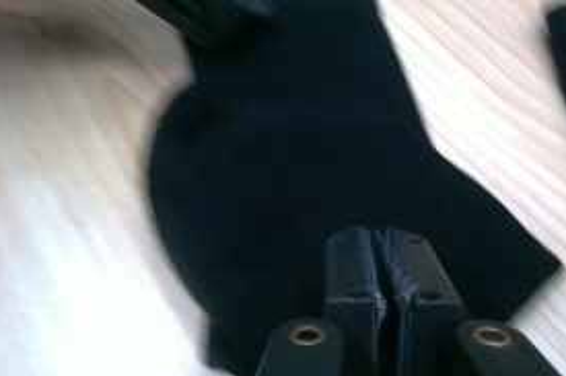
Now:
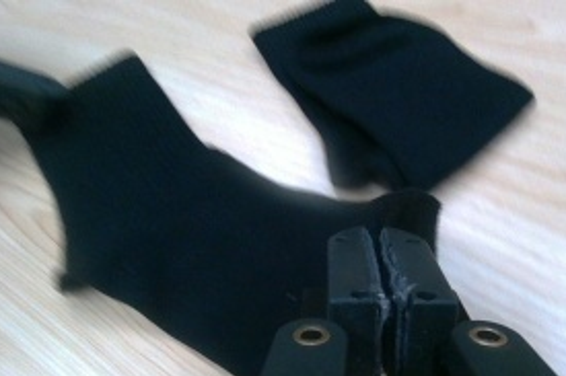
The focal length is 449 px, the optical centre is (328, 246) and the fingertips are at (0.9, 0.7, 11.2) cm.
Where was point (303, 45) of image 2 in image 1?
out of view
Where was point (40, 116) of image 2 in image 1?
[222, 31]
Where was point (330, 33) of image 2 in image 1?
out of view
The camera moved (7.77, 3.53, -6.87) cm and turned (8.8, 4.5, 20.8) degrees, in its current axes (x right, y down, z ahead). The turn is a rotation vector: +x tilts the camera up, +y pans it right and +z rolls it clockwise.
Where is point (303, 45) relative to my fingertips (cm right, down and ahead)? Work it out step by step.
Same point in image 1: out of view, so can't triangulate
Estimated depth ~ 24.4 cm
Right of the camera = (x - centre x) * depth / focal length = (303 - 328) * 24.4 / 449 = -1.4 cm
Down from the camera = (y - centre y) * depth / focal length = (45 - 246) * 24.4 / 449 = -10.9 cm
From the fingertips = (right, down, depth) - fingertips = (-1.4, -10.9, 24.4) - (0.9, 0.7, 11.2) = (-2.3, -11.6, 13.2) cm
Between the fingers? no
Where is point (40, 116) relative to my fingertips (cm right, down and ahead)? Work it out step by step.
Same point in image 1: (222, 31)
Lens distortion: small
Corrected for the turn = (222, 31) rotated by (-8.8, -4.5, -20.8) degrees = (135, 160)
Parallax in x = 135 - 40 = 95 px
Pixels from centre = 135 - 328 = -193 px
Depth = (focal length * move right - pixels from centre * move ahead) / parallax = (449 * 7.77 - (-193) * (-6.87)) / 95 = (3488.73 - 1325.91) / 95 = 2162.82 / 95 = 22.8 cm
Right of the camera ~ -14.8 cm
Down from the camera ~ -6.7 cm
From the fingertips = (right, down, depth) - fingertips = (-14.8, -6.7, 22.8) - (0.9, 0.7, 11.2) = (-15.7, -7.4, 11.6) cm
Between the fingers? no
